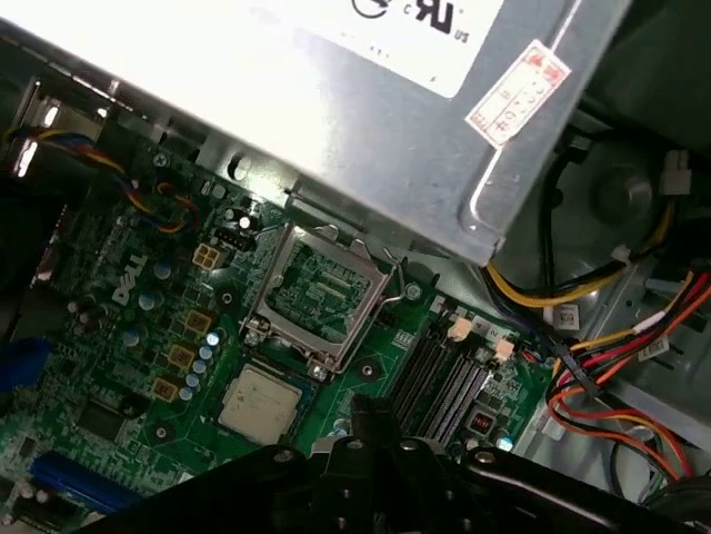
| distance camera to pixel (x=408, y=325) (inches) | 8 |
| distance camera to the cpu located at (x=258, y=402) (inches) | 8 |
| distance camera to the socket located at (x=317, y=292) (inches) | 8 |
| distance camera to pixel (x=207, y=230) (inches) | 8 |
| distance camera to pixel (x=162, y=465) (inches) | 9 |
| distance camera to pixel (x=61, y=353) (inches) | 8 |
